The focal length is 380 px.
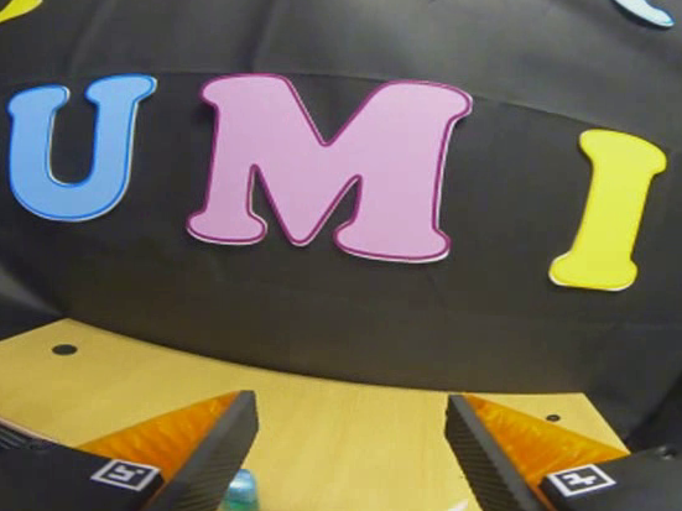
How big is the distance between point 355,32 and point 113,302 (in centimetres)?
65.3

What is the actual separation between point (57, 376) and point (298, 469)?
1.551ft

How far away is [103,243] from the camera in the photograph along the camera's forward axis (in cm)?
55.3

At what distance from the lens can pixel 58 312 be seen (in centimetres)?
63.6

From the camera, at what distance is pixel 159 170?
500 mm

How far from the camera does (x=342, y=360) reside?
22.81 inches

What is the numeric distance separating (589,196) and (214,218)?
54.6cm

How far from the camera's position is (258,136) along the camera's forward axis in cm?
47.2

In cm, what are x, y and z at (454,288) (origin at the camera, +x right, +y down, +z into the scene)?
(16.1, 5.3, 51.4)

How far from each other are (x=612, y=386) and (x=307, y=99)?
78.2cm

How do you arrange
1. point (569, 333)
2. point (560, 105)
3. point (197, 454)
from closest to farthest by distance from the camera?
point (197, 454) < point (560, 105) < point (569, 333)

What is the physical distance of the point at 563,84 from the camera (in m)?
0.403

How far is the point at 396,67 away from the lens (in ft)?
1.409

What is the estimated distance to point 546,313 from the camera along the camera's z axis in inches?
20.05

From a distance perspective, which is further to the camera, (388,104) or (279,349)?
(279,349)

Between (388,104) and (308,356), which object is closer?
(388,104)

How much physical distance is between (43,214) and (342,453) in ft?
2.332

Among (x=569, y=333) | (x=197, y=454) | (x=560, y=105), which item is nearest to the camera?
(x=197, y=454)

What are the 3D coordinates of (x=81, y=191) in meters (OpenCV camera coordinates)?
(-0.452, -0.133, 0.517)

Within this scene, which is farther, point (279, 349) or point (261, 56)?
point (279, 349)

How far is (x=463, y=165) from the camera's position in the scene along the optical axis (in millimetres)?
460

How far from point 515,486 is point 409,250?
0.443 meters

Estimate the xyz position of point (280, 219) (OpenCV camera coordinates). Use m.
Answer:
(-0.082, -0.056, 0.505)
